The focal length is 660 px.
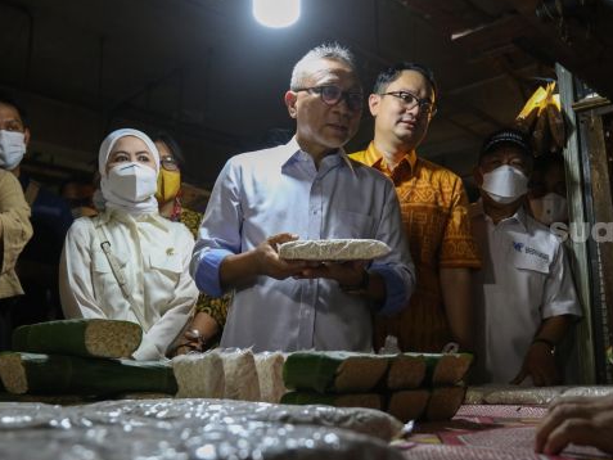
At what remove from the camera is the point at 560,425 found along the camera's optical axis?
1010 millimetres

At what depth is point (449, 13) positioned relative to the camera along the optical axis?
10.6 feet

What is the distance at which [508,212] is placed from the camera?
11.7 ft

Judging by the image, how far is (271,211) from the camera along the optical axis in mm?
2566

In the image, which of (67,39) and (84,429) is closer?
(84,429)

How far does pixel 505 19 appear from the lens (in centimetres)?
310

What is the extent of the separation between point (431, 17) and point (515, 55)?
1375 mm

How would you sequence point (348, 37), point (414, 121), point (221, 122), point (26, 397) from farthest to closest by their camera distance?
point (221, 122)
point (348, 37)
point (414, 121)
point (26, 397)

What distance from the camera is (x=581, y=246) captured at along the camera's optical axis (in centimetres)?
352

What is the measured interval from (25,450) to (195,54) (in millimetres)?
7815

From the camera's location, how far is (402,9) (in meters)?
6.62

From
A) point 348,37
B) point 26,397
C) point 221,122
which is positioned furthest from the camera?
point 221,122

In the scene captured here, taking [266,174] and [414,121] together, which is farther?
[414,121]

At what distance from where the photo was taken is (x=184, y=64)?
8.27 m

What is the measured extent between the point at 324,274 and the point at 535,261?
1.66 metres

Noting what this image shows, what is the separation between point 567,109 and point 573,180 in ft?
1.36

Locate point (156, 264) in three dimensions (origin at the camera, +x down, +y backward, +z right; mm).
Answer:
(155, -3054, -682)

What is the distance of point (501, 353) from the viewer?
3302 millimetres

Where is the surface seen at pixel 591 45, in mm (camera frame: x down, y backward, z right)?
(-844, -2987, 1306)

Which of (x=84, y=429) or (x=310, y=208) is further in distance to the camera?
(x=310, y=208)

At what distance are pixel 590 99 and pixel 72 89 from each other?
23.7 ft

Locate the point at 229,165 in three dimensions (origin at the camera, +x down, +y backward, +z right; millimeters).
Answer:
(-260, -2678, -308)

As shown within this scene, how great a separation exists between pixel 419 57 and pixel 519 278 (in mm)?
4959
